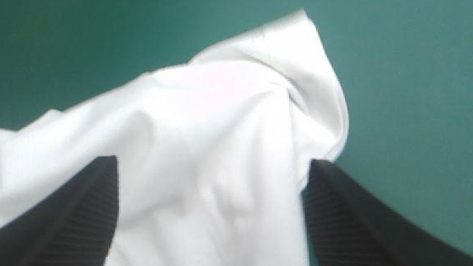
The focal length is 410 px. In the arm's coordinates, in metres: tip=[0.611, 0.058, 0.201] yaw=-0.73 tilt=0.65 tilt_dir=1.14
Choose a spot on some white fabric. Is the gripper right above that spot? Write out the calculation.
White fabric: pixel (215, 135)
Spot straight below the gripper: (247, 187)
Gap right in the image ≈ -0.017 m
Gap up in the image ≈ 0.026 m
Image right, in the arm's axes = (cos(yaw), sin(yaw)) = (cos(-0.73), sin(-0.73)) = (0.745, -0.667)
Image up, in the arm's axes = (-sin(yaw), cos(yaw)) = (0.667, 0.745)
Move = gap right × image right + gap up × image up = -0.017 × (0.745, -0.667) + 0.026 × (0.667, 0.745) = (0.005, 0.031) m
New position = tip + move = (0.611, 0.058) + (0.005, 0.031) = (0.616, 0.089) m
Length of the move = √(0.005² + 0.031²) = 0.031 m
Lined up (within 0.02 m)? 0.031 ≥ 0.02, so no
